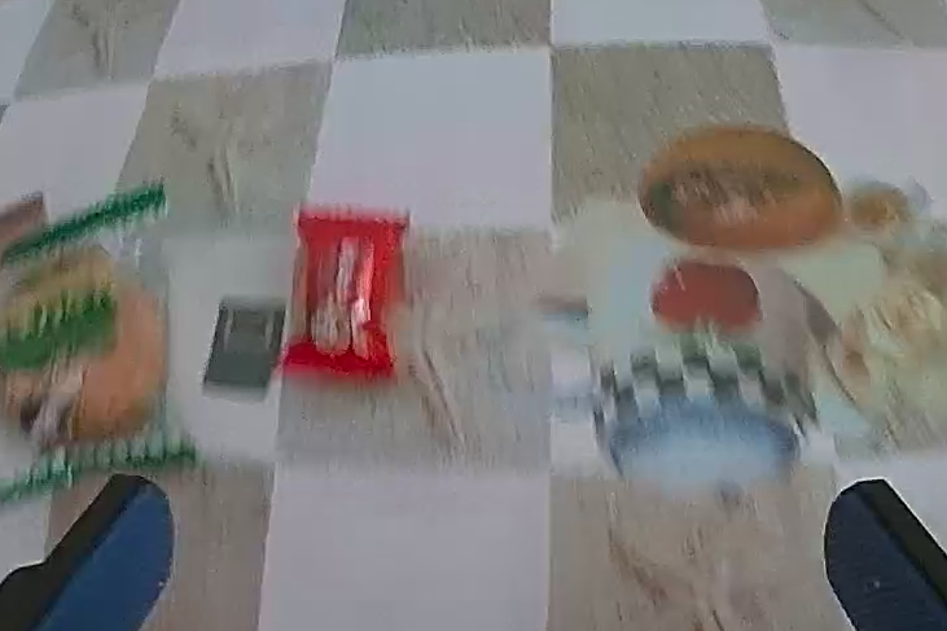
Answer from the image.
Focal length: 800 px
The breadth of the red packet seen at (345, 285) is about 2.6 centimetres.
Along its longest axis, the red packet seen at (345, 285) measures 3.9 centimetres.
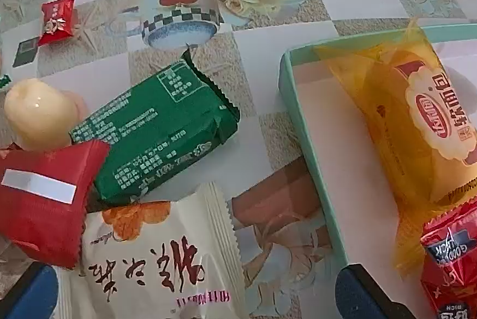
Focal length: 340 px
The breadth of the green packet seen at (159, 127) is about 6.4 centimetres.
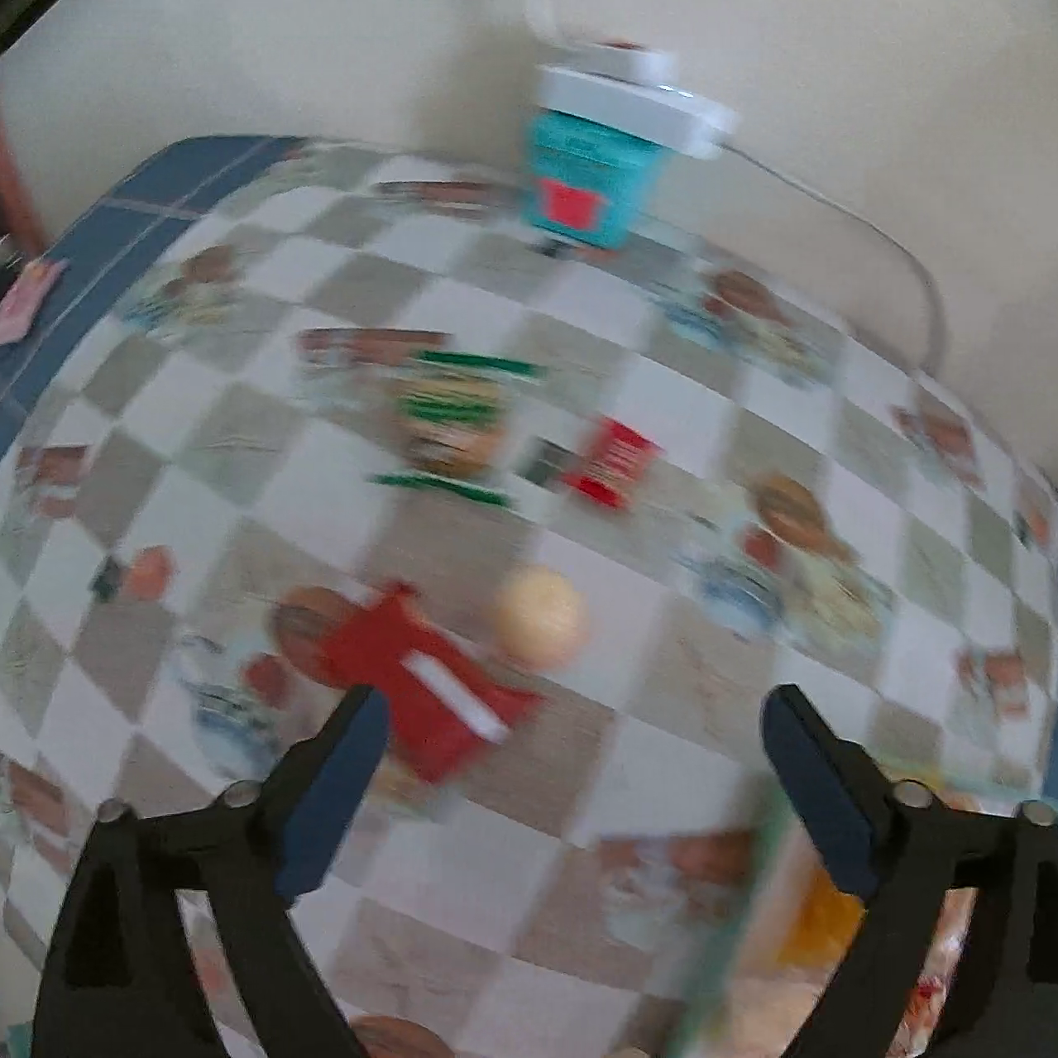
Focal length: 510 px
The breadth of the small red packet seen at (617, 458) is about 2.9 centimetres.
